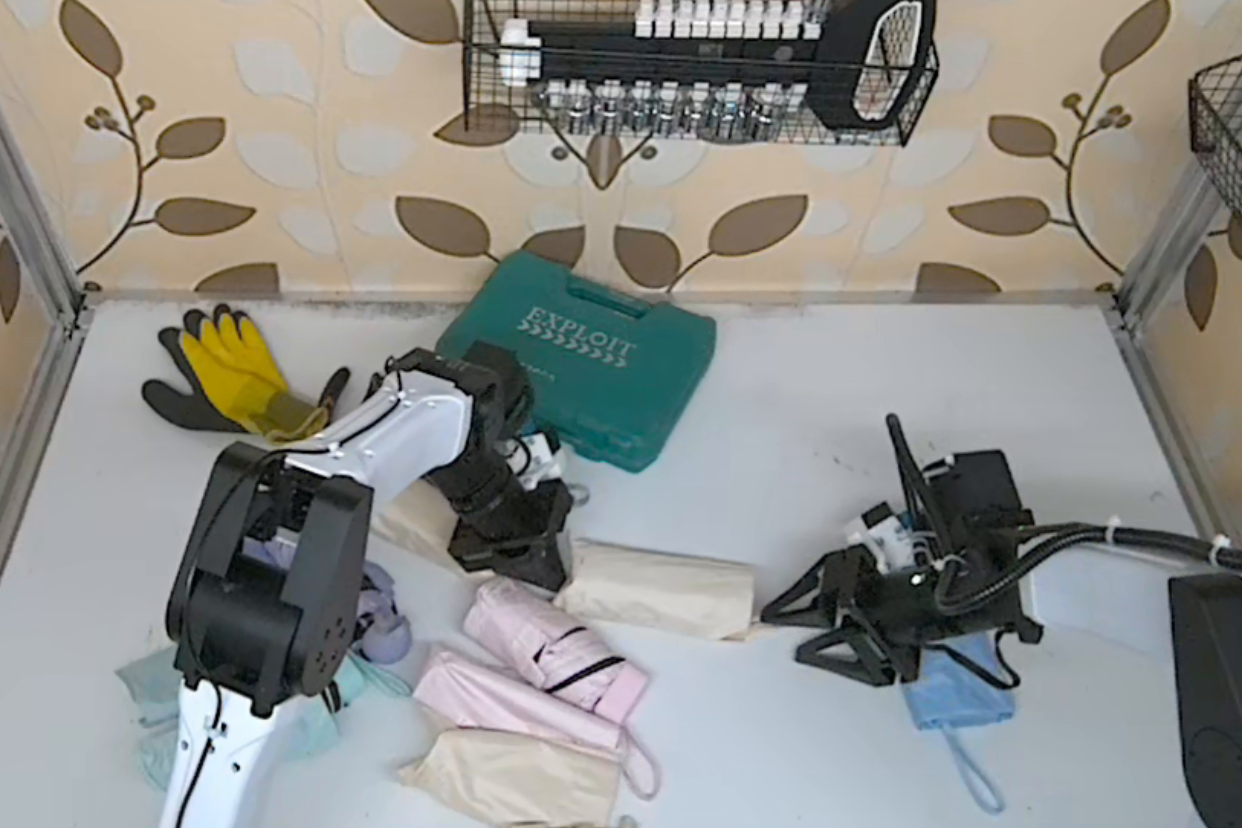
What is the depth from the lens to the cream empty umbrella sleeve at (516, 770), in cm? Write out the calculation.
Edge pixels: (419, 749), (612, 791)
Real size ≈ 15.7 cm
Size in pixels = √((612 − 419)² + (791 − 749)²) = 198 px
Focal length ≈ 1120 px
Distance from the camera = focal length × real size ÷ size in pixels = 1120 × 15.7 ÷ 198 = 88.8 cm
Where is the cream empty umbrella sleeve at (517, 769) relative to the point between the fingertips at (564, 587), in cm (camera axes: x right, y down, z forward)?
-4.1, 12.3, -12.6
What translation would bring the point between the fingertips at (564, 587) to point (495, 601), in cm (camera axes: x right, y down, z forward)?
-6.0, 0.2, -6.1
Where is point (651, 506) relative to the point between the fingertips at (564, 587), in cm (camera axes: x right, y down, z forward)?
8.5, -6.7, 6.7
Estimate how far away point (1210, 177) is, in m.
0.889
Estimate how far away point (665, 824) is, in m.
0.884
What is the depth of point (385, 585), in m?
1.000
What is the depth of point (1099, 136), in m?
1.105
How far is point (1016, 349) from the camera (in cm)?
119.0
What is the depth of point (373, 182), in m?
1.150
